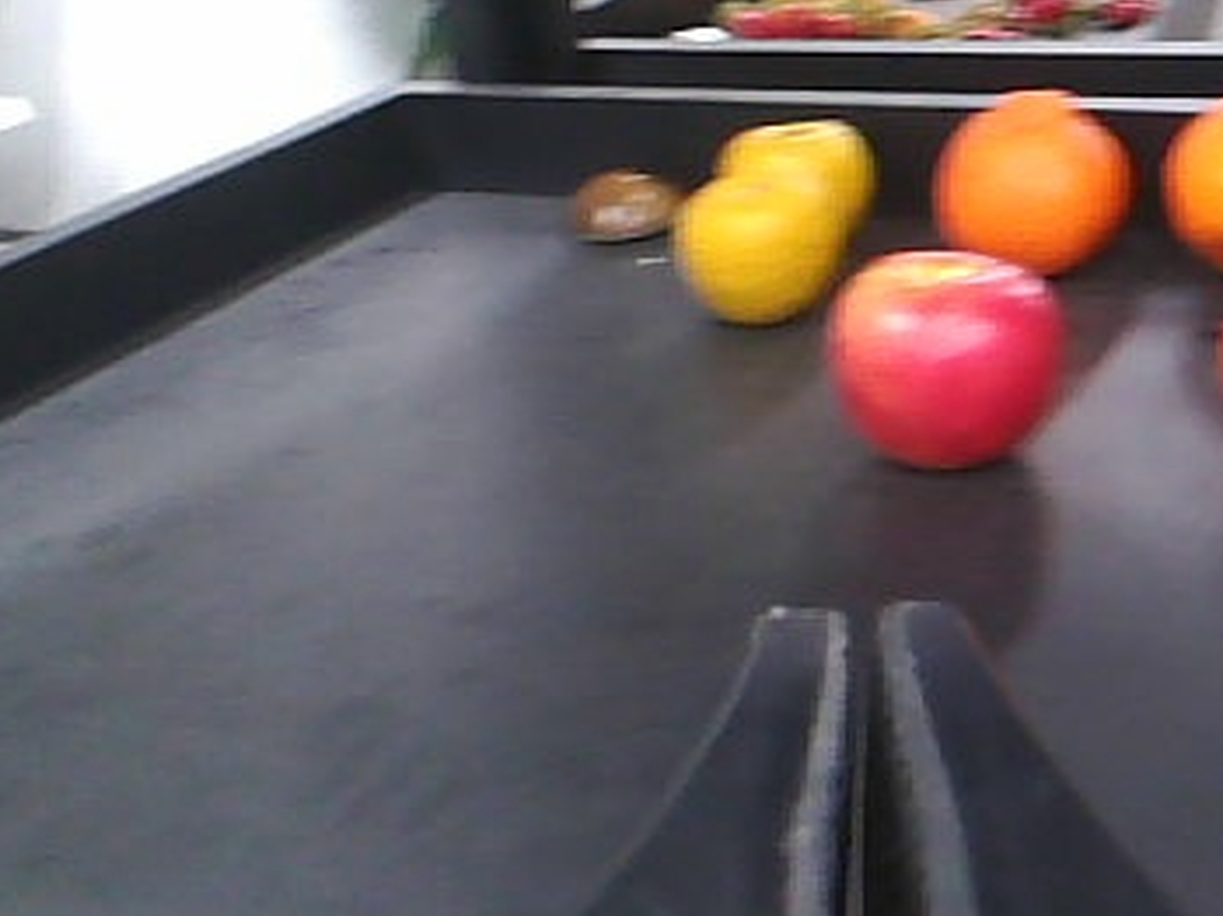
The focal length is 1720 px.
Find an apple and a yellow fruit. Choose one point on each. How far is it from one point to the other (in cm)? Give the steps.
Apple: at (945, 340), depth: about 68.1 cm
Yellow fruit: at (760, 235), depth: about 86.4 cm
Offset in the image plane: about 9.6 cm
Depth offset = 86.4 - 68.1 = 18.3 cm
Total distance = sqrt(offset in the image plane^2 + depth offset^2) = sqrt(9.6^2 + 18.3^2) = 20.7 cm
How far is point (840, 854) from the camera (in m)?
0.093
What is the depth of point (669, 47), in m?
1.187
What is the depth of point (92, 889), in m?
0.529
